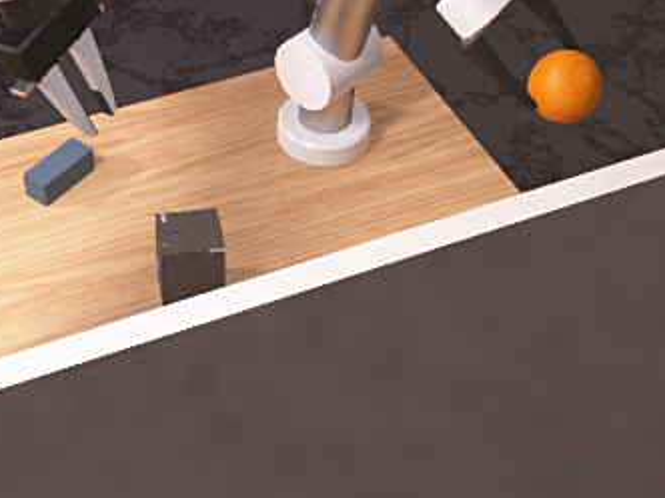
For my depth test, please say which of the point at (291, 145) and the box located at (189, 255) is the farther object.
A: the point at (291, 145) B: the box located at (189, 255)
A
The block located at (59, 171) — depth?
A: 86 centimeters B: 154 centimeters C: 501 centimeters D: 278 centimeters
B
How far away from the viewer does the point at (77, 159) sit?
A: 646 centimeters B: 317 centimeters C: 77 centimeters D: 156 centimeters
D
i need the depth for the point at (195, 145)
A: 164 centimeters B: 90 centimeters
A
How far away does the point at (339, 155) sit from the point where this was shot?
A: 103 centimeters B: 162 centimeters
B
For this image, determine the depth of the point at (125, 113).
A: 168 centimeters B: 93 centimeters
A
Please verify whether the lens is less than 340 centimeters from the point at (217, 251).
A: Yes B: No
A
